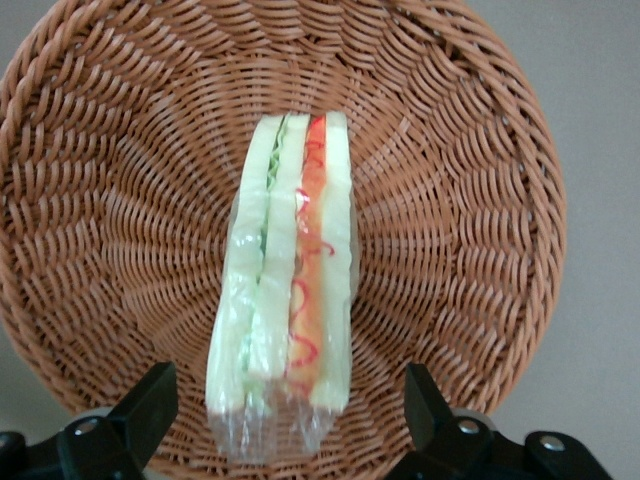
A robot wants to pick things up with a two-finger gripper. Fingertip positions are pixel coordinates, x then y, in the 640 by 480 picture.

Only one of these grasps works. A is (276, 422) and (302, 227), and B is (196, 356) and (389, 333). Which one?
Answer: B

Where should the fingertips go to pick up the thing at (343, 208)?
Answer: [[209, 287], [368, 298]]

